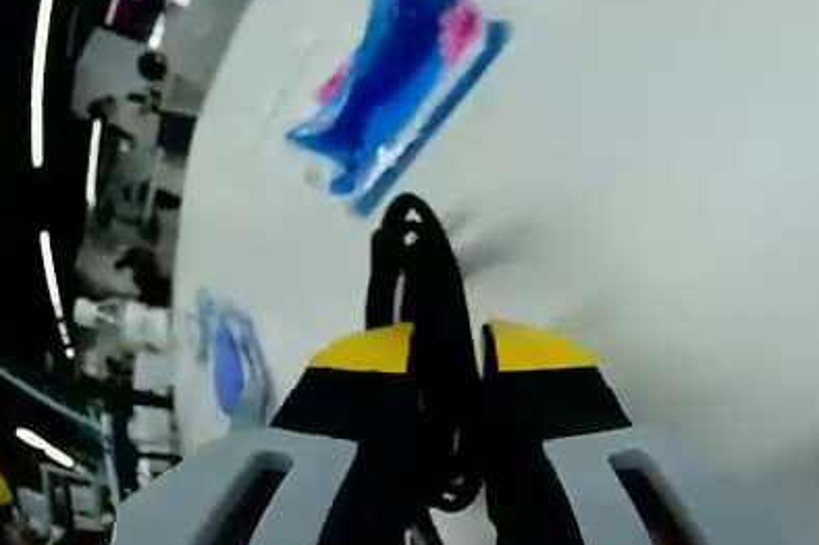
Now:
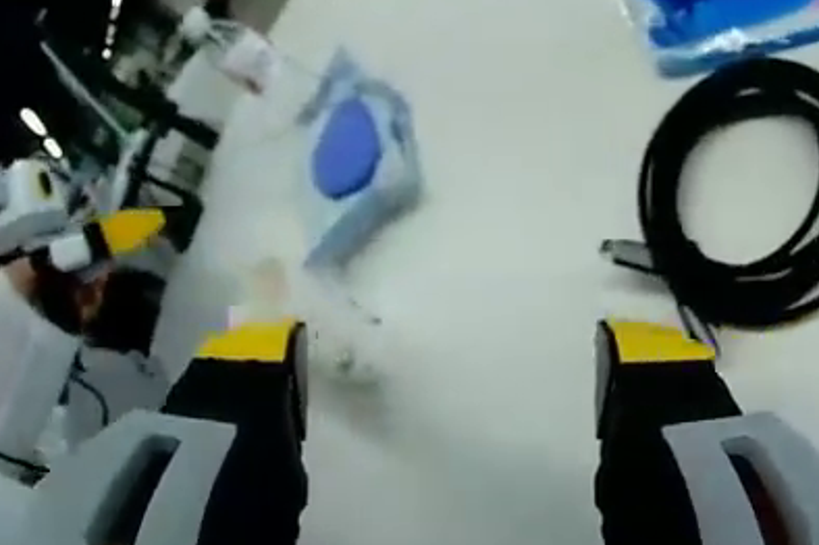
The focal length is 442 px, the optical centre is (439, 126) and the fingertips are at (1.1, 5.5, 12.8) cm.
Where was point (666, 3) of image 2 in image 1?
[343, 149]
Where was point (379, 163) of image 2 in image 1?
[243, 377]
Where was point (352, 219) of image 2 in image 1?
[236, 428]
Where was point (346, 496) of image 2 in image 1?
out of view
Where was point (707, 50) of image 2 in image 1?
[377, 176]
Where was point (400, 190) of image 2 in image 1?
[259, 393]
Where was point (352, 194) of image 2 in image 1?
[238, 408]
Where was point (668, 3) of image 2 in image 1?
[345, 148]
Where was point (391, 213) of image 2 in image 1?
[260, 412]
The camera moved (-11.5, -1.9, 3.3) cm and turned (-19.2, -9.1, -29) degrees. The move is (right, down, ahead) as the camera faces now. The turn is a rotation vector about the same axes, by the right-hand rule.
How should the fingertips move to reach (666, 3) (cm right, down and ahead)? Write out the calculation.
In image 1: (343, 149)
Lens distortion: too large to triangulate
Depth by eye ~ 20.1 cm
Right of the camera ~ 11.7 cm
Down from the camera ~ -6.4 cm
From the fingertips = (right, down, depth) - fingertips = (11.7, -6.4, 20.1) - (1.1, 5.5, 12.8) = (10.6, -11.9, 7.3) cm
If I closed now, would that point be between the fingertips? no
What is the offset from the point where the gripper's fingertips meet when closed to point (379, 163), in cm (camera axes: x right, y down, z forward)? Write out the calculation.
In image 1: (243, 377)
Lens distortion: too large to triangulate
Depth by eye ~ 32.5 cm
Right of the camera = (x - centre x) * depth / focal length = (379 - 439) * 32.5 / 442 = -4.4 cm
Down from the camera = (y - centre y) * depth / focal length = (163 - 126) * 32.5 / 442 = 2.7 cm
From the fingertips = (right, down, depth) - fingertips = (-4.4, 2.7, 32.5) - (1.1, 5.5, 12.8) = (-5.5, -2.8, 19.7) cm
If I closed now, would that point be between the fingertips? no
